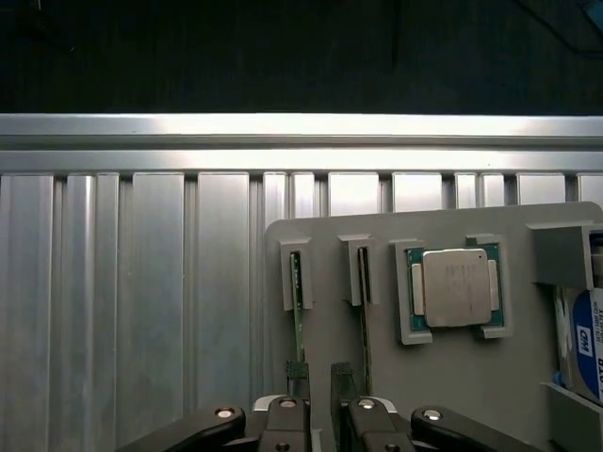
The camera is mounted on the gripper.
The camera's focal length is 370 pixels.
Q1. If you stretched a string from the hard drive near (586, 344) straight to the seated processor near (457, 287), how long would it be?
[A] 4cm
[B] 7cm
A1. B

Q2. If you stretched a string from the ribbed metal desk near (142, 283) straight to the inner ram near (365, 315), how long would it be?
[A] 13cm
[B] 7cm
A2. A

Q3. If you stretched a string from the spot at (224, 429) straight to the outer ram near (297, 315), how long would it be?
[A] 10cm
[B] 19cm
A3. A

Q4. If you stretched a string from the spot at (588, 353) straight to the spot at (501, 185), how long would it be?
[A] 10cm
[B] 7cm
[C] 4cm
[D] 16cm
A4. A

